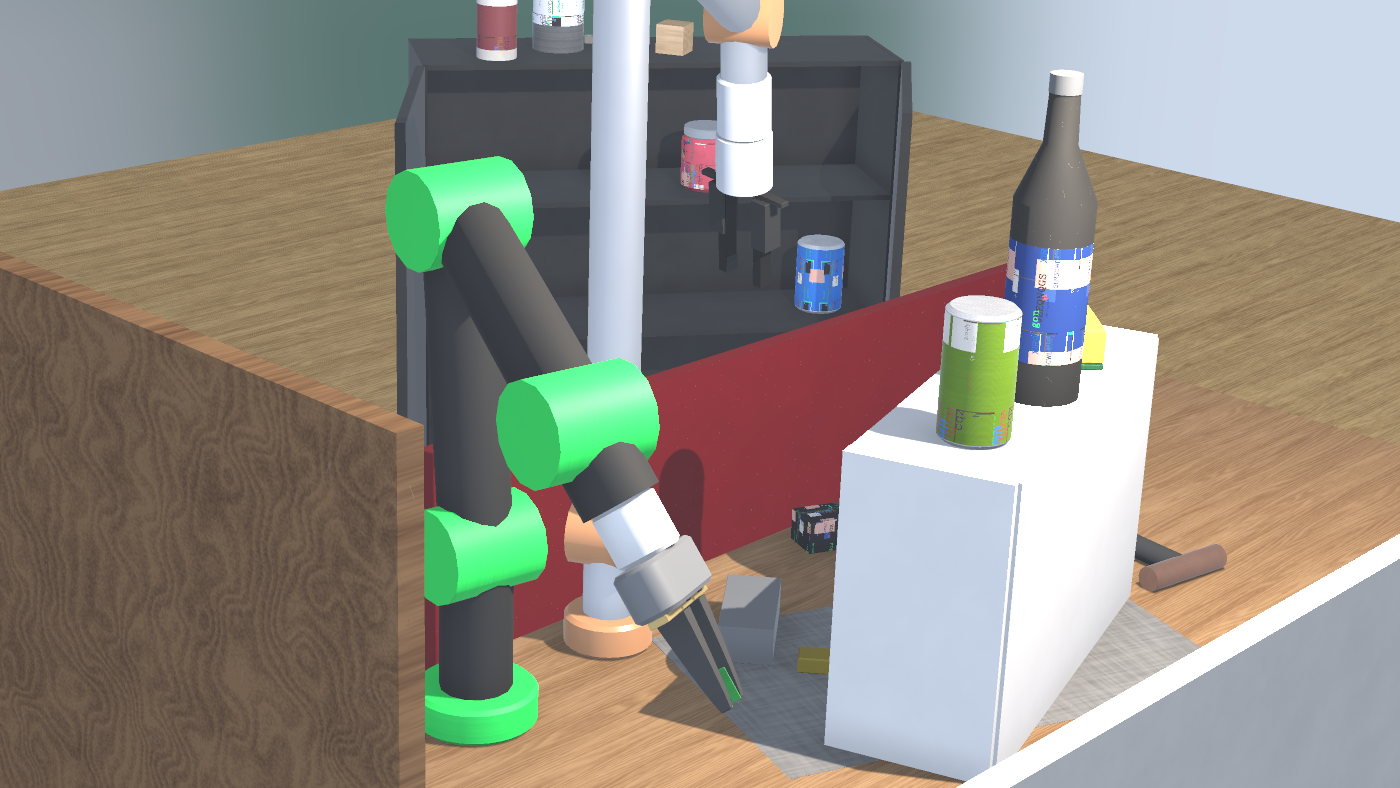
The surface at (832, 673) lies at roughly 2.03 m from the camera.
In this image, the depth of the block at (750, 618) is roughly 2.21 m.
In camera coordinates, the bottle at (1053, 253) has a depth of 2.04 m.
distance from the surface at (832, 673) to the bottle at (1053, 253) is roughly 0.42 m
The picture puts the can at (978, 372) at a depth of 1.95 m.
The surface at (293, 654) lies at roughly 1.40 m from the camera.
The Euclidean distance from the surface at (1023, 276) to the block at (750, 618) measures 0.43 m.
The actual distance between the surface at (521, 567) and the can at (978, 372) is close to 0.44 m.
